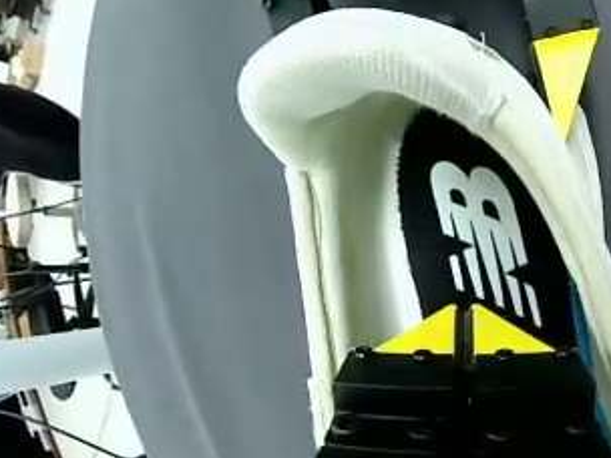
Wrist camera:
**Question:** If you measured straight from the spot at [290, 65] to the black insole at pixel [477, 232] with a ruler, what would you get?
[A] 68 mm [B] 133 mm
**Answer:** [A]

**Question:** If you measured straight from the spot at [350, 79] to the spot at [109, 248] with a ruler, what would you get?
[A] 336 mm [B] 597 mm
**Answer:** [A]

**Question:** If you measured straight from the spot at [232, 151] to the spot at [163, 238] with a ruler, what would you get?
[A] 64 mm [B] 46 mm [C] 91 mm
**Answer:** [C]

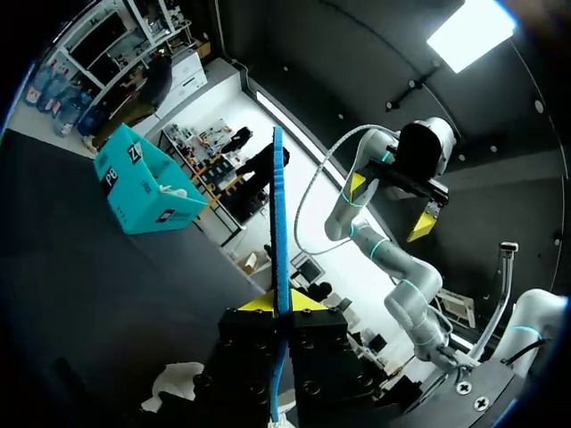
**Question:** If you measured straight from the spot at [352, 337] to the insole at pixel [281, 215] with a ruler, what would you get?
[A] 2869 mm [B] 2015 mm [C] 1416 mm [D] 4084 mm
**Answer:** [D]

**Question:** If you measured straight from the spot at [149, 336] to the spot at [290, 224] with a ruler, what would you get?
[A] 11081 mm [B] 20798 mm [C] 5904 mm [D] 3146 mm
**Answer:** [D]

**Question:** If you measured straight from the spot at [349, 153] to the spot at [265, 260] with a ruler, what would you get?
[A] 11019 mm [B] 5108 mm [C] 2368 mm
**Answer:** [C]

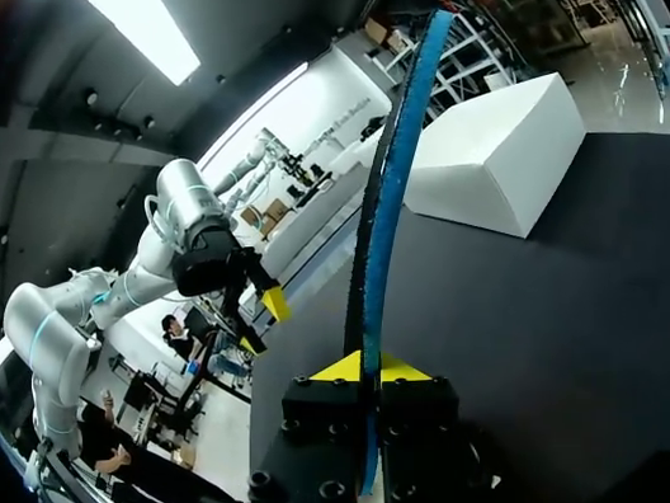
**Question:** If you measured straight from the spot at [193, 193] to the spot at [322, 395] with a ruler, what would you get?
[A] 417 mm [B] 693 mm
**Answer:** [A]

**Question:** If you measured straight from the insole at pixel [390, 196] to the spot at [438, 395] with a ruler, what would you get?
[A] 67 mm [B] 39 mm [C] 14 mm [D] 23 mm
**Answer:** [A]

**Question:** If you measured straight from the spot at [328, 357] to the spot at [306, 239] with a ruler, what would you get?
[A] 997 mm [B] 1971 mm [C] 3896 mm
**Answer:** [A]

